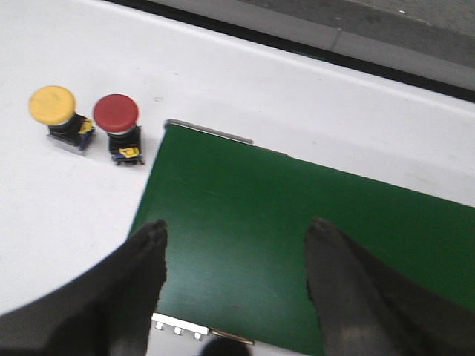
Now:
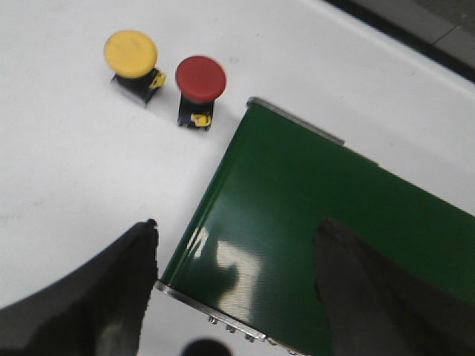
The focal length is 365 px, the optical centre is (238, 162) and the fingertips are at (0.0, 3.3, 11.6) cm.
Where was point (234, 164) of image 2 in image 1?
[159, 184]
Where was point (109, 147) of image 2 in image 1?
[55, 196]
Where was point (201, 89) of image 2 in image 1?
[116, 121]
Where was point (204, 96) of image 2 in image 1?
[120, 126]
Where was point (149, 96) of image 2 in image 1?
[84, 143]
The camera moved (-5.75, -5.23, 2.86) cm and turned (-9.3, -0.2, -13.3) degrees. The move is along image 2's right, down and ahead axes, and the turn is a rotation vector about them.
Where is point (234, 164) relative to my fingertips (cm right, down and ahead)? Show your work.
Match in image 1: (159, 184)
Lens distortion: small
Without the rotation = (159, 184) rotated by (9.3, 0.2, 13.3) degrees = (164, 106)
Disparity in x = 164 - 234 = -70 px
Pixels from centre = 164 - 238 = -74 px
Depth = (focal length * move right - pixels from centre * move ahead) / disparity = (365 * (-5.75) - (-74) * 2.86) / (-70) = (-2098.75 - (-211.64)) / (-70) = -1887.11 / (-70) = 27.0 cm
Right of the camera = (x - centre x) * depth / focal length = (234 - 238) * 27.0 / 365 = -0.3 cm
Down from the camera = (y - centre y) * depth / focal length = (164 - 162) * 27.0 / 365 = 0.1 cm
From the fingertips = (right, down, depth) - fingertips = (-0.3, 0.1, 27.0) - (0.0, 3.3, 11.6) = (-0.3, -3.2, 15.4) cm
Between the fingers? no
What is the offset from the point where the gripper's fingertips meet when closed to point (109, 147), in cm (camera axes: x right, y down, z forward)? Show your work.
Match in image 1: (55, 196)
Lens distortion: small
Without the rotation = (55, 196) rotated by (9.3, 0.2, 13.3) degrees = (59, 94)
Disparity in y = 94 - 147 = -53 px
Pixels from centre = 94 - 162 = -68 px
Depth = (focal length * move down - pixels from centre * move ahead) / disparity = (365 * (-5.23) - (-68) * 2.86) / (-53) = (-1908.95 - (-194.48)) / (-53) = -1714.47 / (-53) = 32.3 cm
Right of the camera = (x - centre x) * depth / focal length = (109 - 238) * 32.3 / 365 = -11.4 cm
Down from the camera = (y - centre y) * depth / focal length = (147 - 162) * 32.3 / 365 = -1.3 cm
From the fingertips = (right, down, depth) - fingertips = (-11.4, -1.3, 32.3) - (0.0, 3.3, 11.6) = (-11.4, -4.6, 20.7) cm
Between the fingers? no
